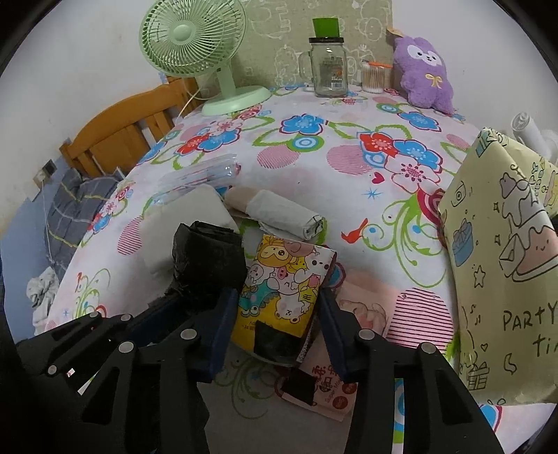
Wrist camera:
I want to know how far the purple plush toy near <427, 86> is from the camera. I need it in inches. 11.0 in.
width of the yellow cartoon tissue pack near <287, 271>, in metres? 0.042 m.
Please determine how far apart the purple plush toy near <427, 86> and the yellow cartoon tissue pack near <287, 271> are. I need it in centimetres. 48.5 cm.
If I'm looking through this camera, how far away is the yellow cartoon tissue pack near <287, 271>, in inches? 4.8 in.
